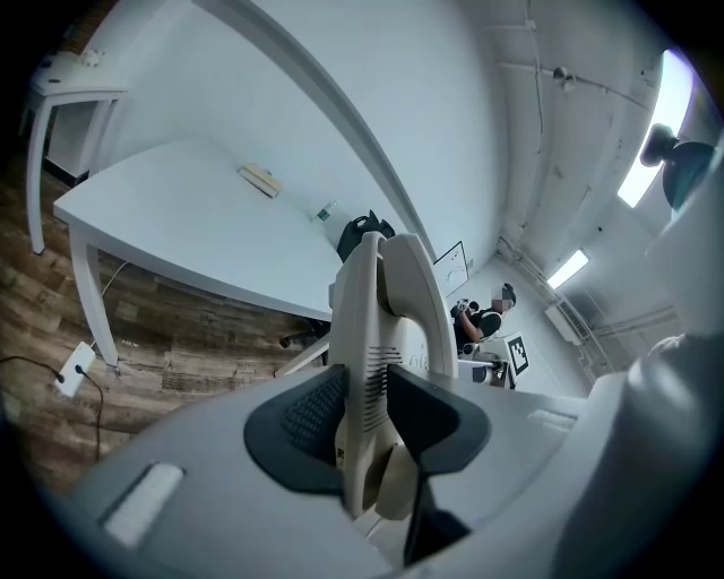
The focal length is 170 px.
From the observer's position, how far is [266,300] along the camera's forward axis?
37.9 centimetres

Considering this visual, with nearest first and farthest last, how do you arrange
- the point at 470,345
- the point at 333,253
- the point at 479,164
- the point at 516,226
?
the point at 470,345 → the point at 333,253 → the point at 479,164 → the point at 516,226

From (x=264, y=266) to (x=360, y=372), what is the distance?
1.438 ft

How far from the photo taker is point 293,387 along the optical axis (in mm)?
75

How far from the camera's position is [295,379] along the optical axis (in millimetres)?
84

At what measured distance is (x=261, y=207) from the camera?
629 millimetres

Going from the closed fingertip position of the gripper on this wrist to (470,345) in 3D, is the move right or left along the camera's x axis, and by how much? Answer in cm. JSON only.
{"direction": "right", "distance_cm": 18.6}

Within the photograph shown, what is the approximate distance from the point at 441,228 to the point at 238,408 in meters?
2.364

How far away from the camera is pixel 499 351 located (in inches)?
8.52

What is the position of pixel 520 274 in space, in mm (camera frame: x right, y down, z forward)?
(3533, -287, 3023)

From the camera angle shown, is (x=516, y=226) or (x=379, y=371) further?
(x=516, y=226)

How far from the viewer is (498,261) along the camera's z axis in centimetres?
340.6

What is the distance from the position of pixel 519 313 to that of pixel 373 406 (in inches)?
169.53

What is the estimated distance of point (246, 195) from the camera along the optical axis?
57.6 cm

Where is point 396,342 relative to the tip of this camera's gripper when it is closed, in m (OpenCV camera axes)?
(0.017, -0.012, 0.013)

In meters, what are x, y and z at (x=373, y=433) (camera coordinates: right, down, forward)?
(0.008, 0.106, 0.101)

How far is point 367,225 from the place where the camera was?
108.1cm

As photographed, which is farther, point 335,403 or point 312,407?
point 335,403

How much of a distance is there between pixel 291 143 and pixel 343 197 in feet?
1.962

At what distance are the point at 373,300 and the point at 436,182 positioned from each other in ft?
6.089

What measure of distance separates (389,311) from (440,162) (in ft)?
6.016

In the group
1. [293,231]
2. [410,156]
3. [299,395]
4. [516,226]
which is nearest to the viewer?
[299,395]

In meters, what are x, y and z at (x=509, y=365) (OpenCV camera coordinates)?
(0.217, 0.117, 0.194)

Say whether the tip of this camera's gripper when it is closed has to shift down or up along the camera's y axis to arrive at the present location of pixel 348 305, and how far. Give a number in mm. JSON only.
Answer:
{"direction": "up", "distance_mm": 40}

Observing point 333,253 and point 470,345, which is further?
point 333,253

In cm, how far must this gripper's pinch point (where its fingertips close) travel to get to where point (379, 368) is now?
0.4

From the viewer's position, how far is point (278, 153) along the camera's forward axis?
900mm
